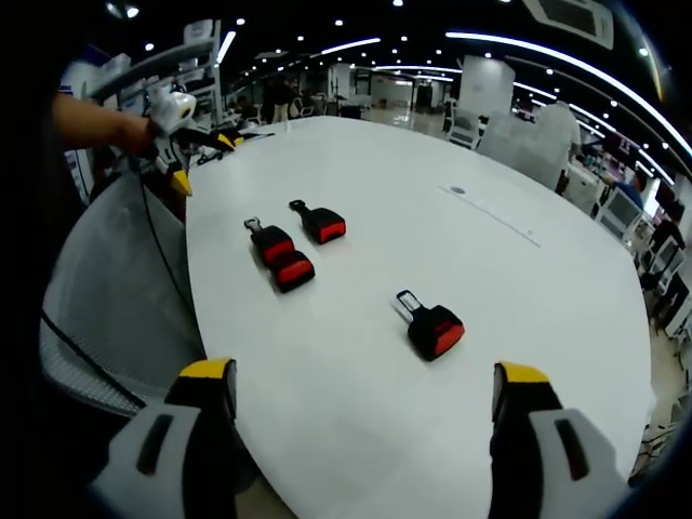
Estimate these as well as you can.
Operator: The spot at <410, 125> is how far from the camera?
1: 190.9 centimeters 2: 426.2 centimeters 3: 285.2 centimeters
Robot: 2
Operator: The spot at <289, 101> is how far from the camera?
1: 1603.6 centimeters 2: 599.5 centimeters 3: 980.5 centimeters 4: 366.6 centimeters
Robot: 4
Operator: The spot at <391, 422> is how far from the camera?
1: 16.9 centimeters 2: 8.1 centimeters
Robot: 1
